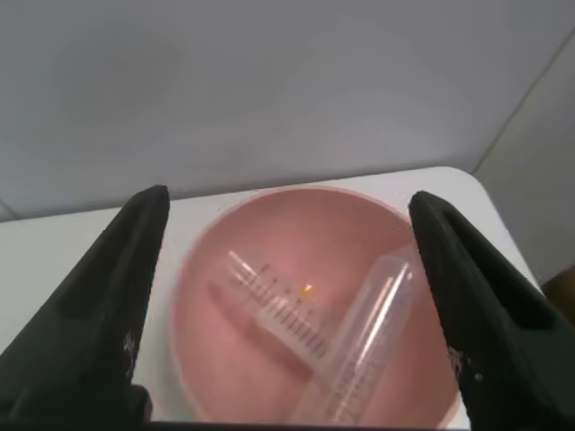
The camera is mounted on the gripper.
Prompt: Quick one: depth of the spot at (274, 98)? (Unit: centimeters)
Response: 25.1

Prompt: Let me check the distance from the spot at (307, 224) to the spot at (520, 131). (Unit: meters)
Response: 0.205

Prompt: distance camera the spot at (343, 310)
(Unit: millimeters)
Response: 260

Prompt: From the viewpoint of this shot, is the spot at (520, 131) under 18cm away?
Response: no

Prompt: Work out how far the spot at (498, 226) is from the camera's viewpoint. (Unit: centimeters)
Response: 31.9

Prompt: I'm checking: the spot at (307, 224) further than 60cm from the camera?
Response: no

